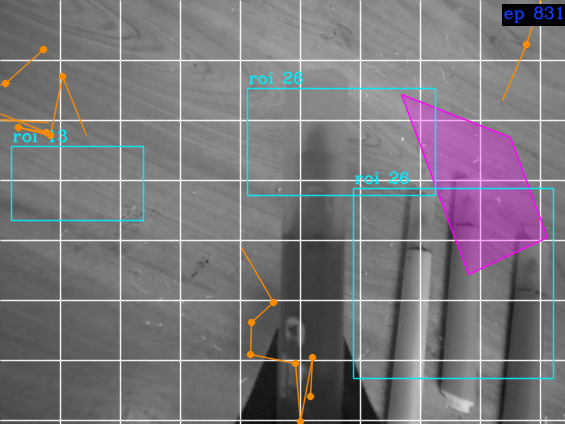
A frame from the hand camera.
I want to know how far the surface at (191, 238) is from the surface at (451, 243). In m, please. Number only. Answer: 0.170
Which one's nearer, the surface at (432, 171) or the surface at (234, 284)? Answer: surface at (234, 284)
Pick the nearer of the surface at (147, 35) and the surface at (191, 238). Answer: surface at (191, 238)
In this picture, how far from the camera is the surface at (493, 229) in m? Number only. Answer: 0.164
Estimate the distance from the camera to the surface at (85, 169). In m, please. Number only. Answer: 0.146
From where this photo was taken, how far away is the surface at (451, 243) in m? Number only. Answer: 0.157
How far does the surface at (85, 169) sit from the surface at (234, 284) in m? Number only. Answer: 0.106
